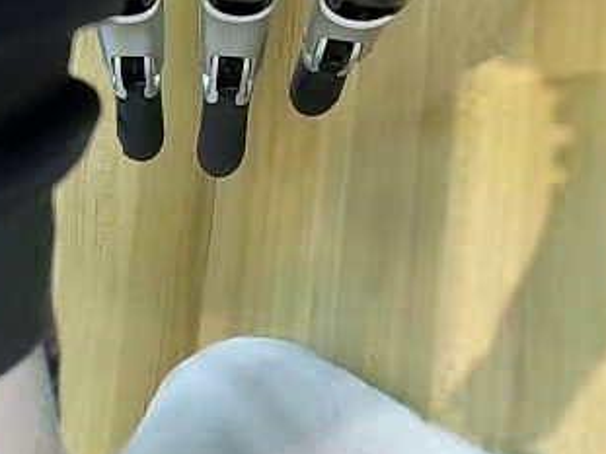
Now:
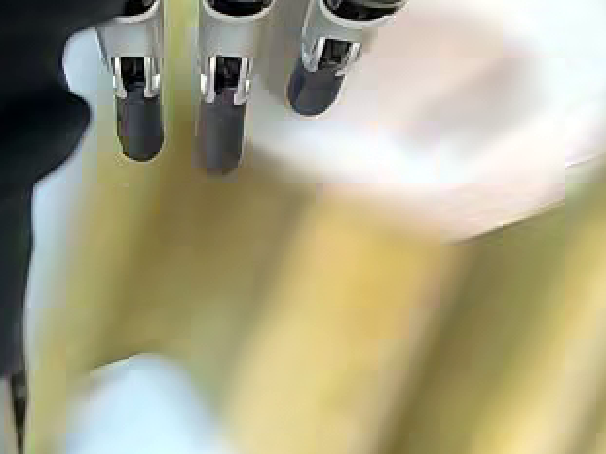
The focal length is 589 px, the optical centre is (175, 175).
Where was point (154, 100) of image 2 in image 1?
on the gripper
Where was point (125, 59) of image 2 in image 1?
on the gripper
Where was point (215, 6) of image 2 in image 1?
on the gripper
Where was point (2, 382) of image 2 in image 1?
on the gripper
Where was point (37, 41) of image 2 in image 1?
on the gripper
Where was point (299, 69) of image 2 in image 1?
on the gripper
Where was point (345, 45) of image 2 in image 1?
on the gripper
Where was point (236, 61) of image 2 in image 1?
on the gripper
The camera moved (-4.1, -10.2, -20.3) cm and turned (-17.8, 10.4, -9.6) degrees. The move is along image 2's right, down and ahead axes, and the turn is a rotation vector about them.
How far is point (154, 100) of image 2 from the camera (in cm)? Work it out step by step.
Same point in image 1: it moves with the camera, so can't triangulate
Estimated depth ≈ 14.7 cm
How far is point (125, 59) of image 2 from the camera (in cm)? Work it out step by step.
Same point in image 1: it moves with the camera, so can't triangulate
Estimated depth ≈ 13.1 cm
